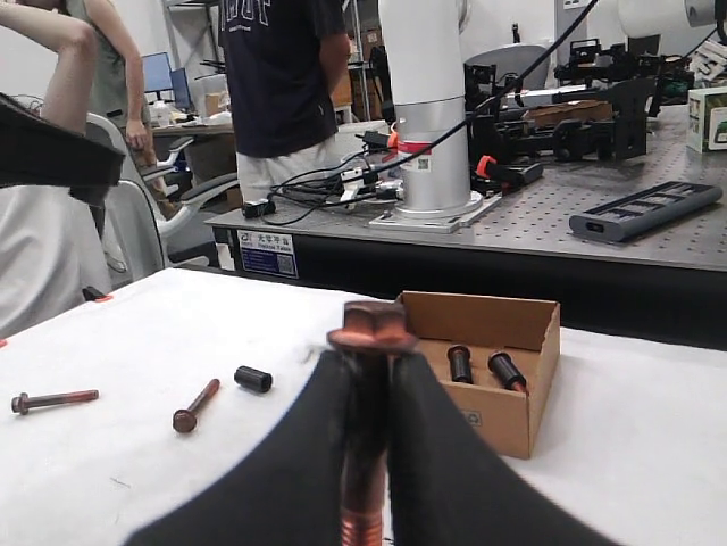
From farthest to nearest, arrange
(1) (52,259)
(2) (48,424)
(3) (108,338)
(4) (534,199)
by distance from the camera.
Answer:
(1) (52,259), (4) (534,199), (3) (108,338), (2) (48,424)

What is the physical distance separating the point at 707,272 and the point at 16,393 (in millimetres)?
670

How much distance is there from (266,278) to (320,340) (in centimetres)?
27.6

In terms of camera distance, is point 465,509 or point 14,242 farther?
point 14,242

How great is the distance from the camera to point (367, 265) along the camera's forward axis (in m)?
0.73

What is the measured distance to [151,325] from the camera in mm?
672

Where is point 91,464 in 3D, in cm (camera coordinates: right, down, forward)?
(-21.7, 16.7, 43.3)

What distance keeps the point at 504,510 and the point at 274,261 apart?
792mm

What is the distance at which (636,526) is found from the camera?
319 millimetres

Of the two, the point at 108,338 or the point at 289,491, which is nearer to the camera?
the point at 289,491

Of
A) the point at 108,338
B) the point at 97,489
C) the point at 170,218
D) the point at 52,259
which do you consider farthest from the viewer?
the point at 170,218

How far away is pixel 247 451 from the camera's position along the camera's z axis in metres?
0.42

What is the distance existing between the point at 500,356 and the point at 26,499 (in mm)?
377

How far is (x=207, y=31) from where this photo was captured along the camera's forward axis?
5014 mm

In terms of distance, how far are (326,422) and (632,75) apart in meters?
1.36

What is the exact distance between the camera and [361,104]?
178.58 inches

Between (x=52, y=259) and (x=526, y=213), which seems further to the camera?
(x=52, y=259)

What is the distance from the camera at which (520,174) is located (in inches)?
33.29

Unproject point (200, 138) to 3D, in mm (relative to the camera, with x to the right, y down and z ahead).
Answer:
(-1125, -724, 3663)

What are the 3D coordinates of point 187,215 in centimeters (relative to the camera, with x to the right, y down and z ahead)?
(-62.3, -11.1, 188.8)

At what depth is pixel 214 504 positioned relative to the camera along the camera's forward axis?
0.208ft

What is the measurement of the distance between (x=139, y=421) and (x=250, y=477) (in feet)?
1.53

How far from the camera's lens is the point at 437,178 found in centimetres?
71.9
